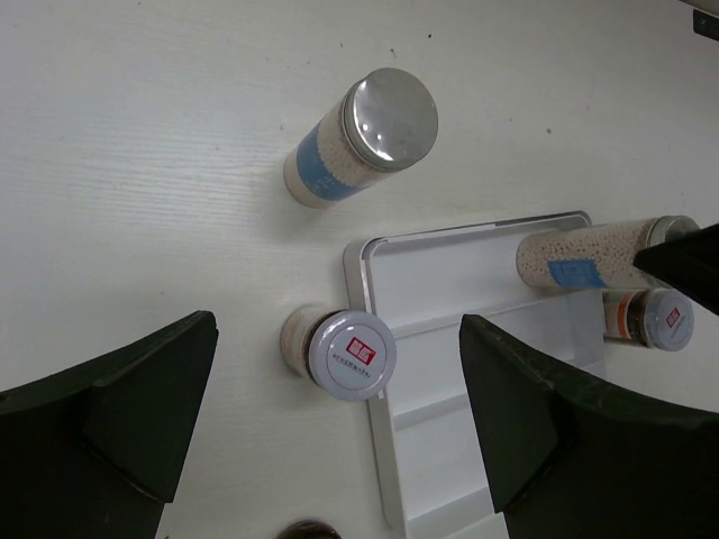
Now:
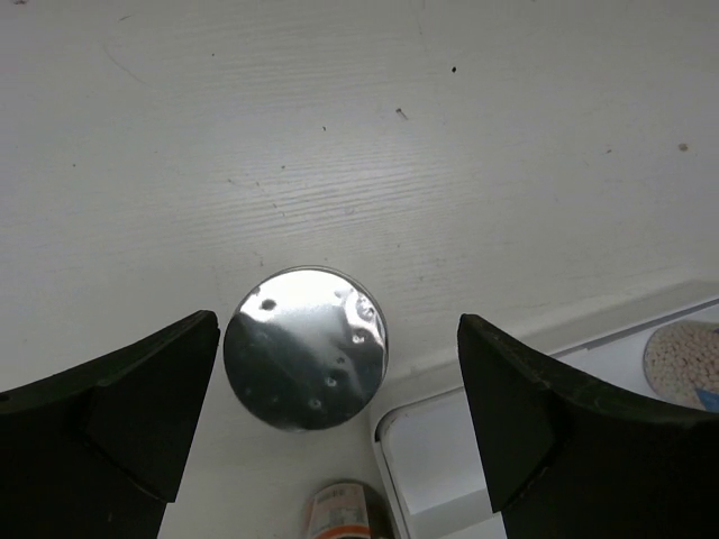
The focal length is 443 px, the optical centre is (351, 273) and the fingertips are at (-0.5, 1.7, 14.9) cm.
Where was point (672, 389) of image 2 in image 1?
[533, 268]
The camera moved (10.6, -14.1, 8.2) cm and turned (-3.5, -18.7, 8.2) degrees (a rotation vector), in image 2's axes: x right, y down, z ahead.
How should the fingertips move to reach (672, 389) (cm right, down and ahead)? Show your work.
Same point in image 1: (533, 268)
Lens distortion: small
With the camera's turn undone = (533, 268) rotated by (3.5, 18.7, -8.2) degrees = (732, 193)
Parallax in y = 193 - 389 = -196 px
Pixels from centre = 193 - 273 = -80 px
Depth = (focal length × move down - pixels from centre × move ahead) / parallax = (443 × (-14.1) - (-80) × 8.2) / (-196) = (-6246.3 - (-656)) / (-196) = -5590.3 / (-196) = 28.5 cm
Right of the camera ≈ 21.0 cm
Down from the camera ≈ 7.5 cm
Offset = (right, down, depth) - fingertips = (21.0, 7.5, 28.5) - (-0.5, 1.7, 14.9) = (21.5, 5.8, 13.6) cm
Would closing now pinch that exact spot? no
